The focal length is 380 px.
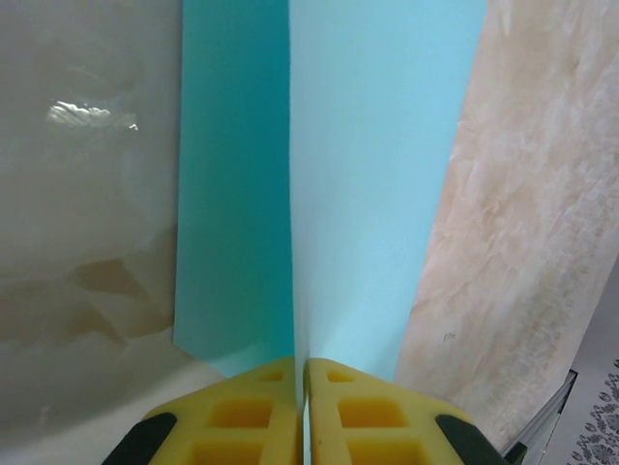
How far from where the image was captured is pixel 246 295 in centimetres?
10.0

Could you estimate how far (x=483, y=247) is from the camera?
7.61 inches

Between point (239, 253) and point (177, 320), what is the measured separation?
2.1cm

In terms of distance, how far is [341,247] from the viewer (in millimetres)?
119

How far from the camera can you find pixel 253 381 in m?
0.08

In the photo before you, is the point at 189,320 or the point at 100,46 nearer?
the point at 100,46

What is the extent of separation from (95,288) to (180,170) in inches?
1.14

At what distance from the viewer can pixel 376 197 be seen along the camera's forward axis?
0.12 metres

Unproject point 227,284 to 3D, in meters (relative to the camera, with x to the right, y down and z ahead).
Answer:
(-0.019, 0.012, 0.095)

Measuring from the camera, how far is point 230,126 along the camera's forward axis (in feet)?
0.27

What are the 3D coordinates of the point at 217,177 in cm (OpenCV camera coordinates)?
(-1.9, -1.3, 8.3)

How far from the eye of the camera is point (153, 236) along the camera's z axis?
80 mm

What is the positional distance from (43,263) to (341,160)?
0.243 feet

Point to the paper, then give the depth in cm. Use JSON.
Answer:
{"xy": [377, 165], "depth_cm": 11.8}

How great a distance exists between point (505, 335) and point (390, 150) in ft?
0.71

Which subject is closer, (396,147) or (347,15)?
(347,15)

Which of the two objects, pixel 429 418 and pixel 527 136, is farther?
pixel 527 136

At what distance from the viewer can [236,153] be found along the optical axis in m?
0.08
